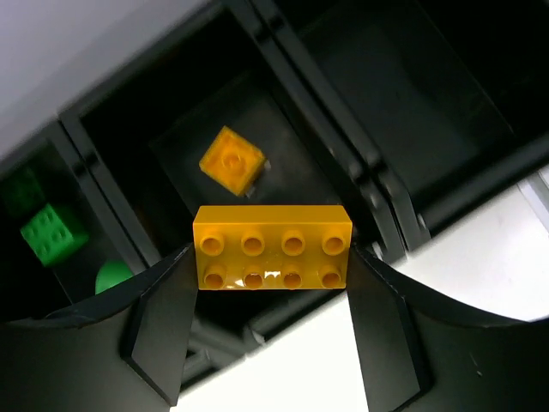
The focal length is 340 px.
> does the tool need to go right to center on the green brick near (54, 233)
no
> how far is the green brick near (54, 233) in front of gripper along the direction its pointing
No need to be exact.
6 centimeters
